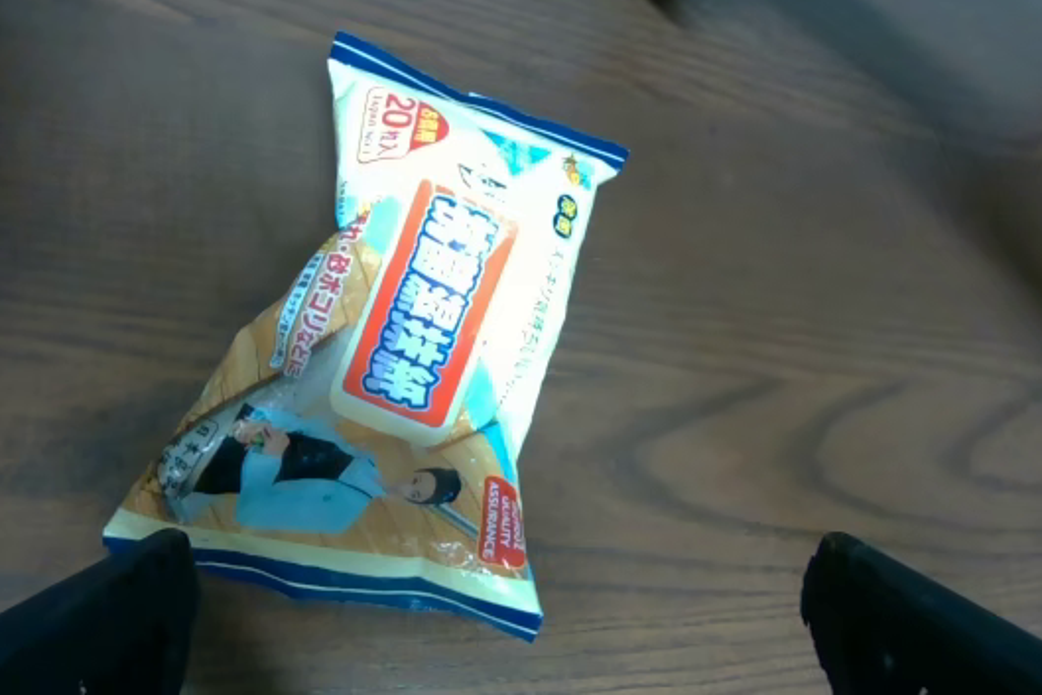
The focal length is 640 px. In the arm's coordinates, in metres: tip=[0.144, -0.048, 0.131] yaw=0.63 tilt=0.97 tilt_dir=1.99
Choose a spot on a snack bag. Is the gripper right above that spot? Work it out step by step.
Snack bag: pixel (414, 361)
Where the gripper would land: (372, 625)
Error right in the image ≈ 0.003 m
Error up in the image ≈ 0.083 m
Image right, in the arm's axes = (cos(yaw), sin(yaw)) = (cos(0.63), sin(0.63)) = (0.808, 0.589)
Image up, in the arm's axes = (-sin(yaw), cos(yaw)) = (-0.589, 0.808)
Move = error right × image right + error up × image up = 0.003 × (0.808, 0.589) + 0.083 × (-0.589, 0.808) = (-0.046, 0.069) m
New position = tip + move = (0.144, -0.048) + (-0.046, 0.069) = (0.098, 0.021) m
Distance to move = √((-0.046)² + 0.069²) = 0.083 m
Lined up (within 0.02 m)? 0.083 ≥ 0.02, so no
